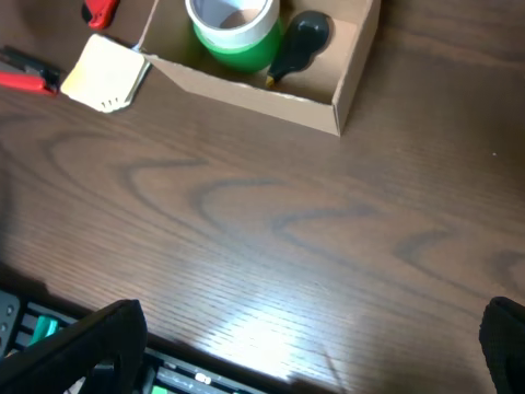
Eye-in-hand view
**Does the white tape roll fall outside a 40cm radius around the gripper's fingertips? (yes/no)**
no

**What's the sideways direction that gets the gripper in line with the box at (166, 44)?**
left

